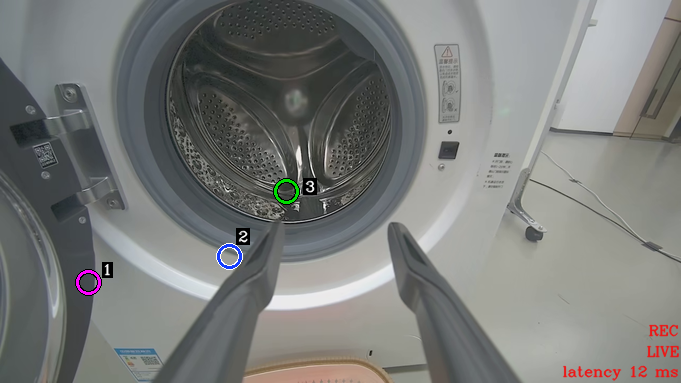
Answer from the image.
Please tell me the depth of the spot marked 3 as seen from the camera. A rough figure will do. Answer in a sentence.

The image puts the spot marked 3 at a depth of 0.35 meters.

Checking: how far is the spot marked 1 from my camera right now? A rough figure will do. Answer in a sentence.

The spot marked 1 has a depth from the camera of 0.25 meters.

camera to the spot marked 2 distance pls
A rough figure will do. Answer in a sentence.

Measured from the camera, the spot marked 2 is 0.34 meters away.

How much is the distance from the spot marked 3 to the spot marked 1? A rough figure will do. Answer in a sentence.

A straight line from the spot marked 3 to the spot marked 1 would be 0.23 meters long.

